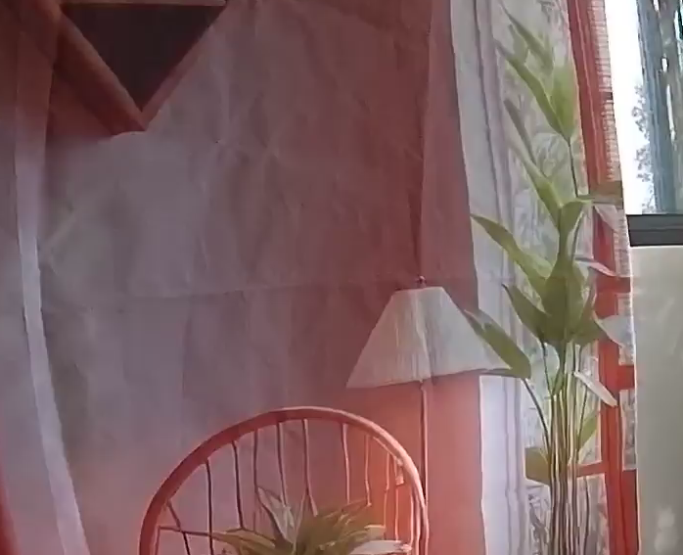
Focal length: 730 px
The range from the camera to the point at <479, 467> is 1026 mm.
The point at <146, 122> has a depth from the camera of 786 mm.
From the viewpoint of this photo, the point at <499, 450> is 1047 mm away.
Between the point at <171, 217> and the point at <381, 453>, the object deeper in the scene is the point at <381, 453>.
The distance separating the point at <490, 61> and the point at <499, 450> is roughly 593 mm.
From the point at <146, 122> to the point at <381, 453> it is 505 mm.
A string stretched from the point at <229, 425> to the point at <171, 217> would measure 243 mm.
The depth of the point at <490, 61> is 1073 mm.
